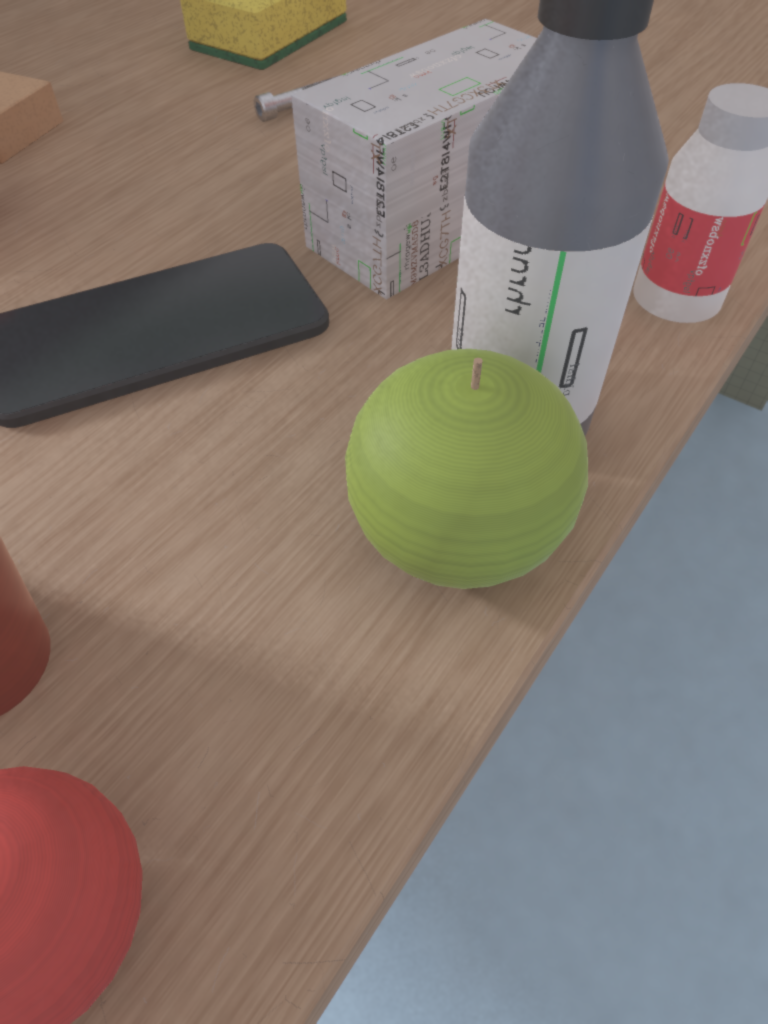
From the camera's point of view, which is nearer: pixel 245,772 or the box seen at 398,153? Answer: pixel 245,772
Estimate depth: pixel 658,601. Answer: about 110 centimeters
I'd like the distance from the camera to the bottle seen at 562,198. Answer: about 22 centimeters
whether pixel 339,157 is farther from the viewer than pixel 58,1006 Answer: yes
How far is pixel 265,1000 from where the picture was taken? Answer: about 19 centimeters
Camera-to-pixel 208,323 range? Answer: about 35 centimeters
